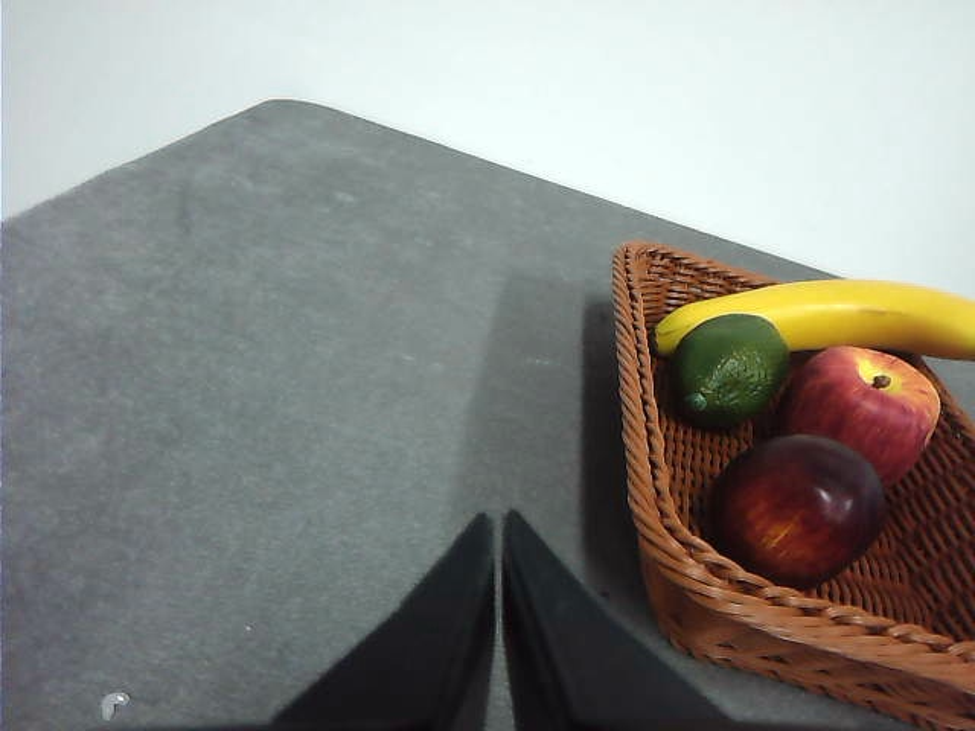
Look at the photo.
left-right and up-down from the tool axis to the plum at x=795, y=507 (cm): 11 right; 7 down
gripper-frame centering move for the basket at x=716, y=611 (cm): 7 right; 7 down
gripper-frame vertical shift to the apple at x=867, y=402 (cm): 6 down
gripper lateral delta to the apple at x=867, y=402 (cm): 17 right
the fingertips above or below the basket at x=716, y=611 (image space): above
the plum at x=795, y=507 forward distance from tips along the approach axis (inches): 5
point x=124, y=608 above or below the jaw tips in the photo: below
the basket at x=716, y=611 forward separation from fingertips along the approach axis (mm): 69
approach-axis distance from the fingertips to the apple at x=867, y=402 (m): 0.19
